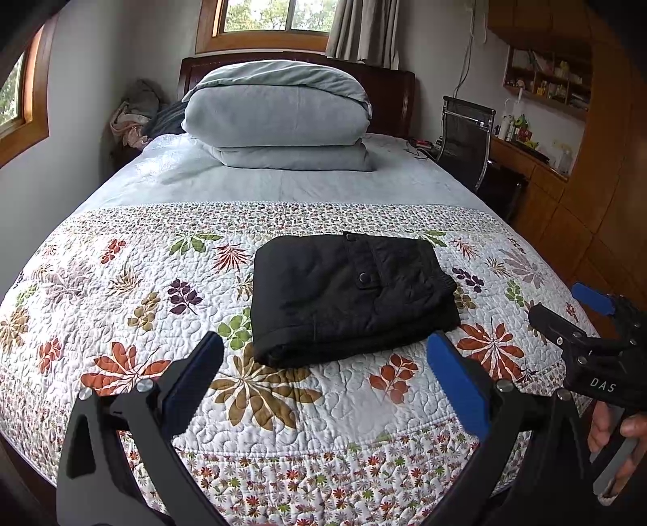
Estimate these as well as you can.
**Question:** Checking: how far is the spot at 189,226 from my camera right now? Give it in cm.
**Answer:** Its depth is about 56.3 cm.

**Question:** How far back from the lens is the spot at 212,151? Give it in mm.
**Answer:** Approximately 808 mm.

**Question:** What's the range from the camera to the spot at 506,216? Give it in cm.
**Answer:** It's about 145.6 cm away.

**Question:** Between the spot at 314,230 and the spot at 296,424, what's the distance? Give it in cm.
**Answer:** I get 45.0 cm.

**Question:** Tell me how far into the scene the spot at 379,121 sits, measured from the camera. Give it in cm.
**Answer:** Estimated at 173.4 cm.

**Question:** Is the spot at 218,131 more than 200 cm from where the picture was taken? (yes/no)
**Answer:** no

